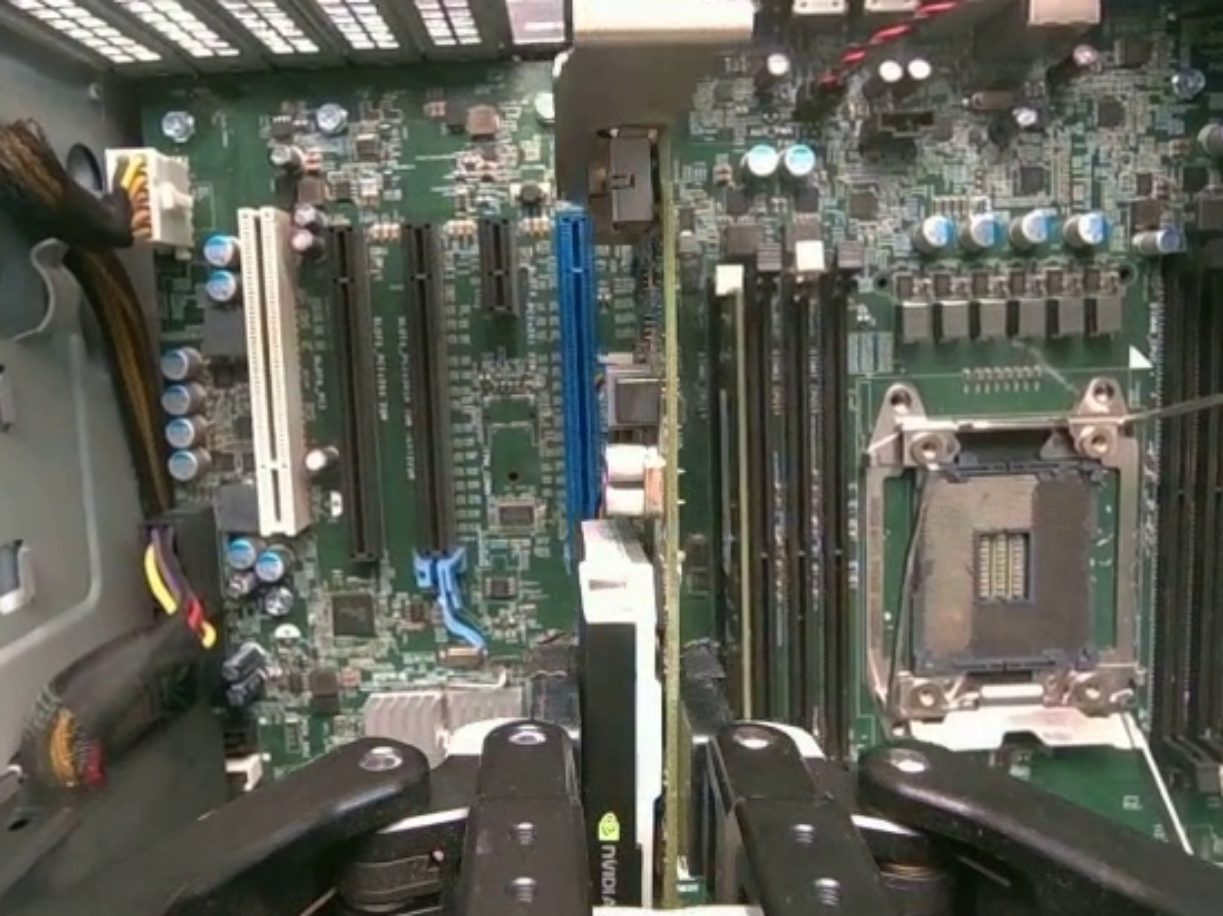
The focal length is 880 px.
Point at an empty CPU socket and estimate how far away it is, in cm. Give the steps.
Position in the image: (999, 578)
Edge pixels: (867, 559), (1135, 559)
Size in the image = 1135 − 867 = 268 px
Actual size ≈ 7.5 cm
Distance from the camera = focal length × actual size ÷ size in the image = 880 × 7.5 ÷ 268 = 24.6 cm
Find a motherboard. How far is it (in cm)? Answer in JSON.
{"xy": [462, 152], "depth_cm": 23.6}
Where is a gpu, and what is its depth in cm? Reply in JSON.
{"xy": [624, 729], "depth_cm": 12.4}
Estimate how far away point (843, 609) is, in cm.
24.3
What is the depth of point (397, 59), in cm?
22.9
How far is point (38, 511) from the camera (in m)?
0.198
